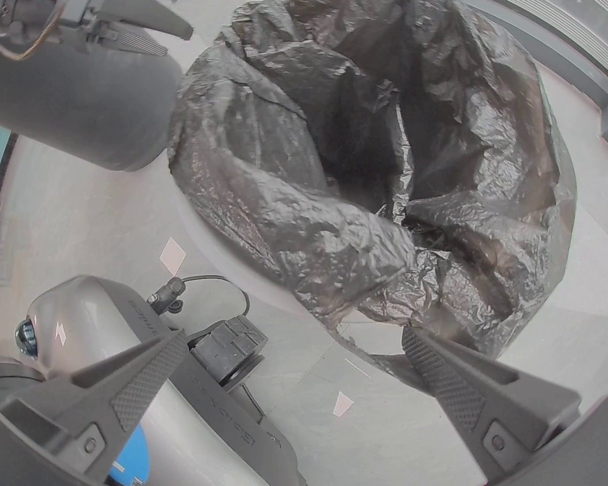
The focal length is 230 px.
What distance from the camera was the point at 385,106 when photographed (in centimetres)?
22.3

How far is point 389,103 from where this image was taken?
0.219 meters

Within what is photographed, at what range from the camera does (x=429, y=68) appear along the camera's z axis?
0.514 feet

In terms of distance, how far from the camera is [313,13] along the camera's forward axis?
0.485 ft
